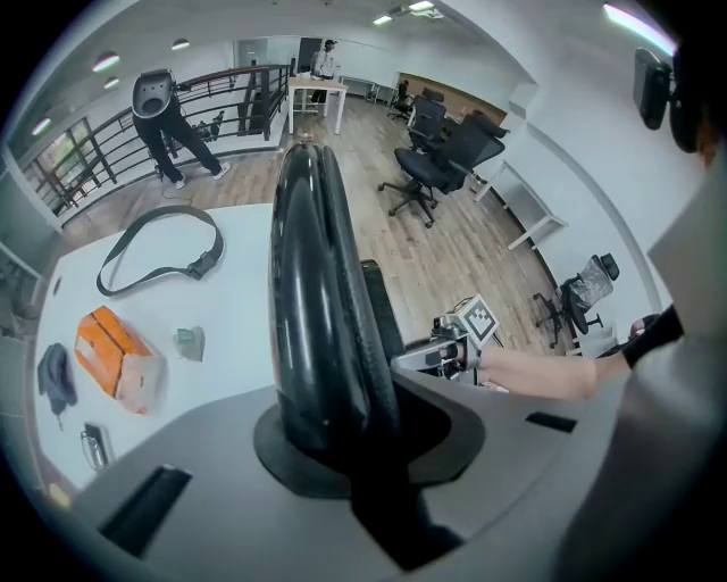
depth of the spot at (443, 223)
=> About 170.4 centimeters.
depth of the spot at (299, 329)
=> About 7.0 centimeters.
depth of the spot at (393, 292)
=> About 121.6 centimeters.
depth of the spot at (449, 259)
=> About 148.3 centimeters.
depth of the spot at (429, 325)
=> About 117.2 centimeters.
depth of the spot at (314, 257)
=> About 7.3 centimeters.
